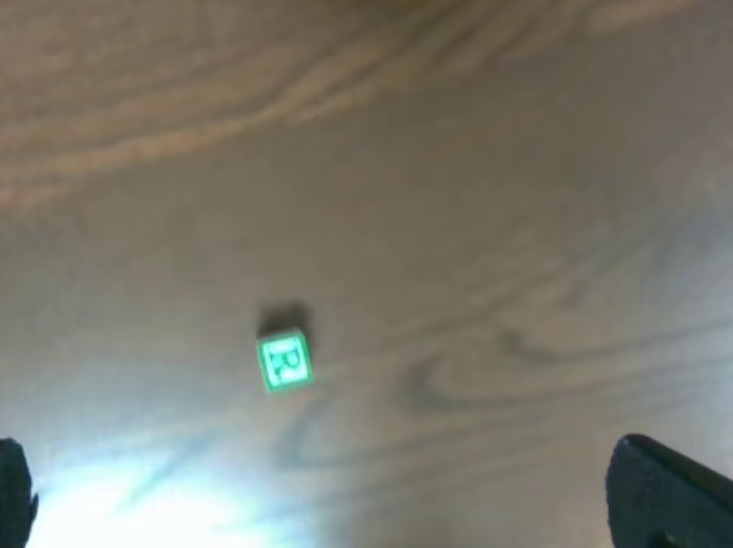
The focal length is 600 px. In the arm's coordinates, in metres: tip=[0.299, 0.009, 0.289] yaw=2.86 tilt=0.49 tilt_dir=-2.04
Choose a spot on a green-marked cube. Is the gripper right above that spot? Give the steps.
Green-marked cube: pixel (284, 353)
Spot straight below the gripper: (266, 343)
Gap right in the image ≈ 0.011 m
Gap up in the image ≈ -0.006 m
Image right, in the arm's axes = (cos(yaw), sin(yaw)) = (cos(2.86), sin(2.86)) = (-0.961, 0.278)
Image up, in the arm's axes = (-sin(yaw), cos(yaw)) = (-0.278, -0.961)
Move = gap right × image right + gap up × image up = 0.011 × (-0.961, 0.278) + (-0.006) × (-0.278, -0.961) = (-0.009, 0.009) m
Target = tip + move = (0.299, 0.009) + (-0.009, 0.009) = (0.290, 0.018) m
Distance to move = √((-0.009)² + 0.009²) = 0.013 m
Lined up (within 0.02 m)? 0.013 < 0.02, so yes
